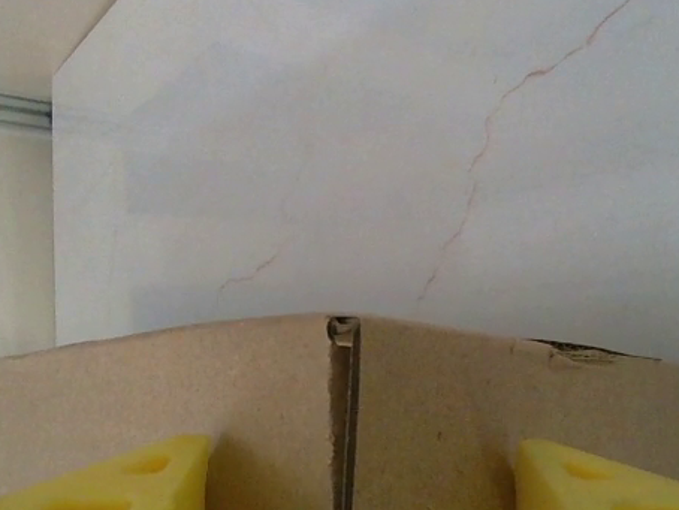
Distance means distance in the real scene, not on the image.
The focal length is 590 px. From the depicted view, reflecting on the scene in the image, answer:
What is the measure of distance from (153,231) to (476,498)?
452 mm

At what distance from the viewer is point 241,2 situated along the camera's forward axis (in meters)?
0.395

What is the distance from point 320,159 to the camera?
0.328 meters

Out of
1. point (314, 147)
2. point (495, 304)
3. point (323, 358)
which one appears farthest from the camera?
point (314, 147)

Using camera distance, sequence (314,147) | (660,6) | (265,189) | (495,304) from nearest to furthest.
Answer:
(660,6) < (495,304) < (314,147) < (265,189)

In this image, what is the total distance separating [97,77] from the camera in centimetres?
61.3

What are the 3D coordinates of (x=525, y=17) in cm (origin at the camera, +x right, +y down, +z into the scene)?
(7.4, -9.5, 23.0)

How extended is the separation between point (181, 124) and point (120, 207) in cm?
13.8

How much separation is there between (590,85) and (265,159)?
8.32 inches

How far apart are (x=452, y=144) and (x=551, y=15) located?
6.4cm

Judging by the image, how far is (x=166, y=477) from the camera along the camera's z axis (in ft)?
0.250

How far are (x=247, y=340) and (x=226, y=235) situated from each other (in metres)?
0.324

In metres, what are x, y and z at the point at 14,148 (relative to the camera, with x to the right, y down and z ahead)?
(-0.433, -0.142, 0.794)

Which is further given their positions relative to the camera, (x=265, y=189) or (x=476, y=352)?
(x=265, y=189)

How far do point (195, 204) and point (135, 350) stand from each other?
0.337 metres

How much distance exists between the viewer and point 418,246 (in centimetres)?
27.2

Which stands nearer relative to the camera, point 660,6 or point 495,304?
point 660,6

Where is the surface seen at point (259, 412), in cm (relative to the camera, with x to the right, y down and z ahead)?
(-1.1, 2.3, 8.5)

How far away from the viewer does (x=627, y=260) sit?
0.650 feet

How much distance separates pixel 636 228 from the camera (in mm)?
196

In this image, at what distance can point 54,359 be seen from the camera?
0.151 metres

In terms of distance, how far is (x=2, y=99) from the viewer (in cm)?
77.4

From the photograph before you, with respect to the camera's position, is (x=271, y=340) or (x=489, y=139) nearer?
(x=271, y=340)
